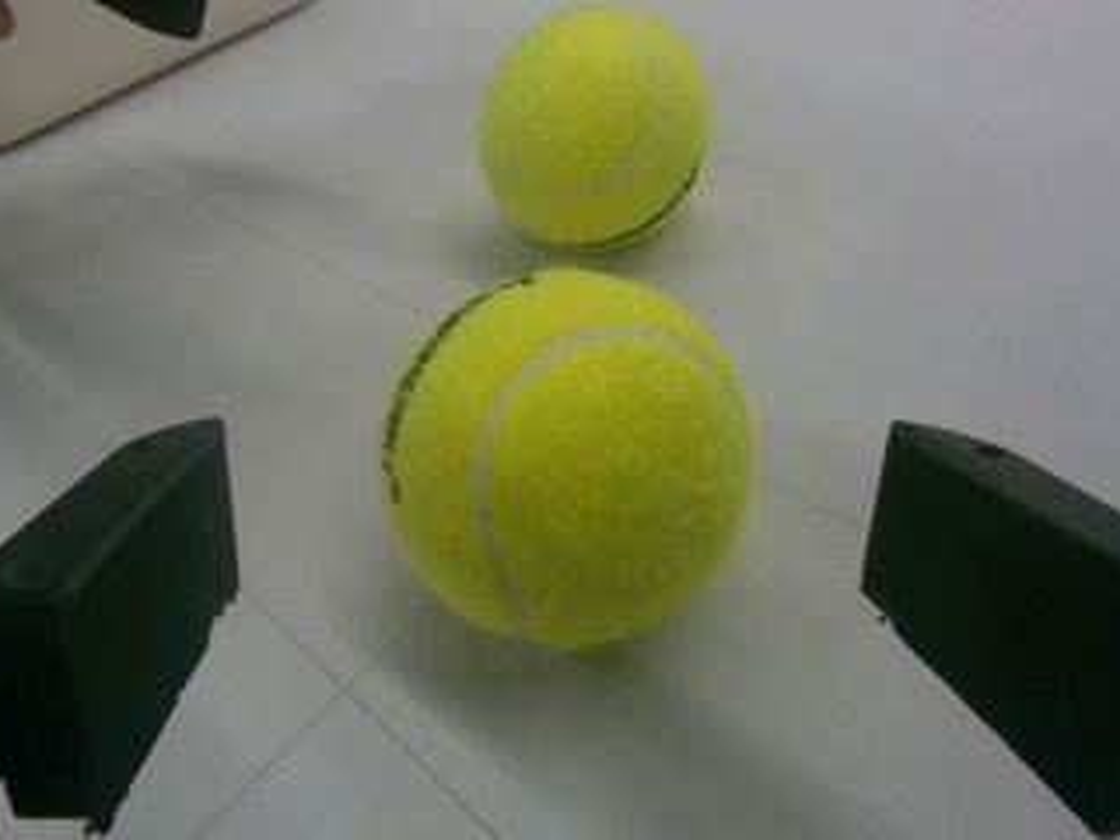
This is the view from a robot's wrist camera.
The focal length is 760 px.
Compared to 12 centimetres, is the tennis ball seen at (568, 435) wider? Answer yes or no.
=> no
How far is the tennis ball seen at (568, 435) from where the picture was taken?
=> 10.9 centimetres
